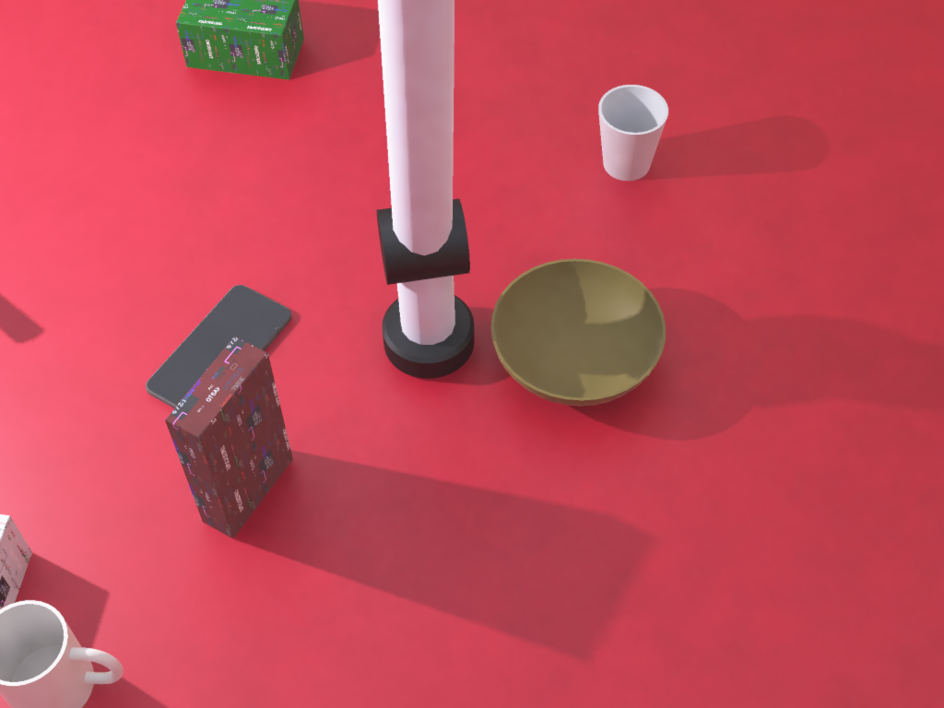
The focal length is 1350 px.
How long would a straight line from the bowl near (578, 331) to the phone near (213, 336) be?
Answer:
0.37 metres.
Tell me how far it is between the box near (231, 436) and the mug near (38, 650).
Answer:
0.26 metres.
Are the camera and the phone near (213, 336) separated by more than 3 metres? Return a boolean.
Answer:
False
